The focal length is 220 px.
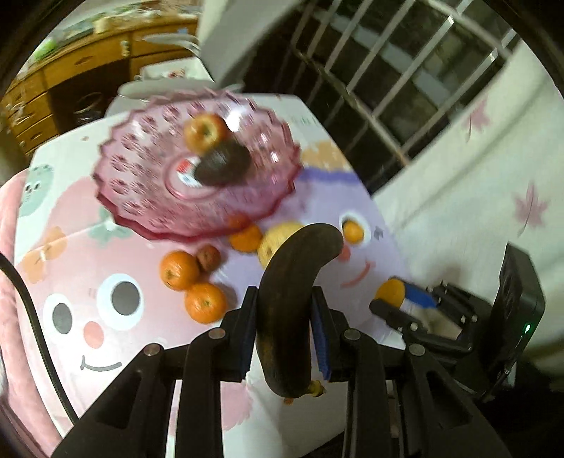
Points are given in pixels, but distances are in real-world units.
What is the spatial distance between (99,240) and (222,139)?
226mm

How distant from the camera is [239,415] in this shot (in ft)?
0.644

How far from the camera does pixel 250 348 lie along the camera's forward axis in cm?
8.4

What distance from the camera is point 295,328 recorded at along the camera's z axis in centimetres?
10.0

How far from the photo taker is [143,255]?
236mm

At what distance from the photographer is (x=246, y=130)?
0.328 metres

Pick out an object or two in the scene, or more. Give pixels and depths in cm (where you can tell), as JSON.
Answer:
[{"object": "dark overripe banana", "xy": [292, 299], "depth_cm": 10.2}, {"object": "apple", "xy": [204, 132], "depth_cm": 27.4}, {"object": "pink glass dish", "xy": [140, 183]}, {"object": "avocado", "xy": [223, 165], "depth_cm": 27.3}]

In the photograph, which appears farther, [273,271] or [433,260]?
[433,260]

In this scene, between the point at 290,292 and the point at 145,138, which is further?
the point at 145,138

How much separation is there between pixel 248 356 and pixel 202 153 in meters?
0.295

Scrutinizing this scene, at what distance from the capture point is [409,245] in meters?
0.363

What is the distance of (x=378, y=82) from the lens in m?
0.399

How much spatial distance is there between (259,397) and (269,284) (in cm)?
20.3

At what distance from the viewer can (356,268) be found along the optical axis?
0.331 meters

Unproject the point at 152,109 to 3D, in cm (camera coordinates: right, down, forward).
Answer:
(-20.4, -20.5, 25.4)

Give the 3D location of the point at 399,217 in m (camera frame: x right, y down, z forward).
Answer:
(0.225, -0.041, 0.367)

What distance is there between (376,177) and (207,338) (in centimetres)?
55.5
